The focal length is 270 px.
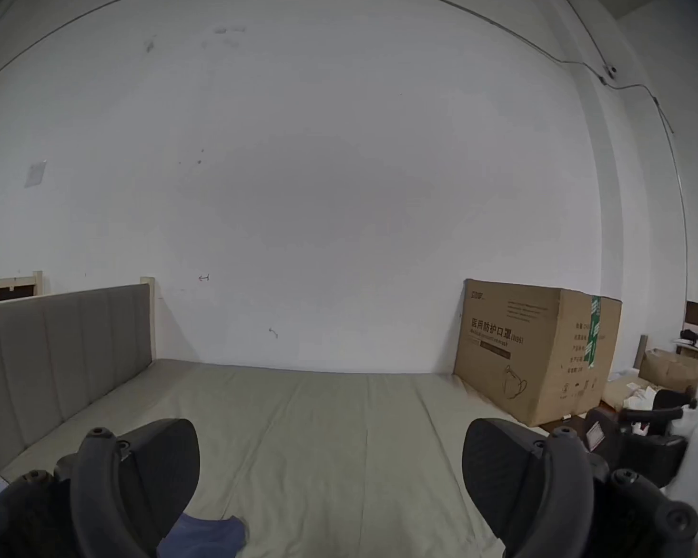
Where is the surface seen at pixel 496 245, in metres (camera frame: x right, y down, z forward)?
(0.793, -0.188, 1.324)

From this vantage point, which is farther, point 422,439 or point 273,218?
point 273,218

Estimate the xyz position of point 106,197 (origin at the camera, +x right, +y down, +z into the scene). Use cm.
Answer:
(-121.9, -45.3, 97.6)

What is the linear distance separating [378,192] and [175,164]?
38.41 inches

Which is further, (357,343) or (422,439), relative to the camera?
(357,343)

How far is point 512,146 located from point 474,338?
3.753 feet

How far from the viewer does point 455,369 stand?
1.30 metres

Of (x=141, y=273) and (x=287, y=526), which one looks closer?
(x=287, y=526)

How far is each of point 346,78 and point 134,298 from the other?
1434 millimetres

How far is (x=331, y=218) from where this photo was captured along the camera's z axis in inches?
46.52

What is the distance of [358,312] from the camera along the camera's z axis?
1216 millimetres

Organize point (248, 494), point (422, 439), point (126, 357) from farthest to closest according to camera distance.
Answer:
point (126, 357) > point (422, 439) > point (248, 494)

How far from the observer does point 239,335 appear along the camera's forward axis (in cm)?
112.6

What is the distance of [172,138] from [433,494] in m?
1.68

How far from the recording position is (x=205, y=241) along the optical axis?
108.9cm

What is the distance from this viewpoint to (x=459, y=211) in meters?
1.28

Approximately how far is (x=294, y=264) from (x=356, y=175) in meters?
0.49

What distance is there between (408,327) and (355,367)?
12.26 inches

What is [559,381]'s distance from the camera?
0.74 metres

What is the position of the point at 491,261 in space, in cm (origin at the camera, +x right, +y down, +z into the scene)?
(75.8, -10.5, 132.4)

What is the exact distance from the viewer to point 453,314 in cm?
130.6

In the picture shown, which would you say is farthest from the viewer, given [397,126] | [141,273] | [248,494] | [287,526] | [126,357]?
[397,126]

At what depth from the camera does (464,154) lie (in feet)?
4.17
